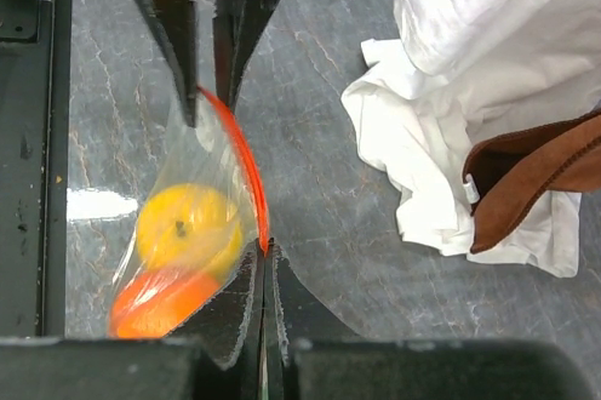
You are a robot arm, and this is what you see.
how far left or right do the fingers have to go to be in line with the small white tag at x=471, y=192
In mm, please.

About 202 mm to the right.

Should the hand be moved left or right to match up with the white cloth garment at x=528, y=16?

Hmm, right.

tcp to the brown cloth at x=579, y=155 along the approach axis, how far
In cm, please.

About 14.6 cm.

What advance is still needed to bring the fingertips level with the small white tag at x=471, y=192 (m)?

Around 0.222 m to go.

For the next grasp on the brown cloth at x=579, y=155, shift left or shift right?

Right, judging by the image.

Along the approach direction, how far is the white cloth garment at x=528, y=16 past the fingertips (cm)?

Still 25.0 cm.

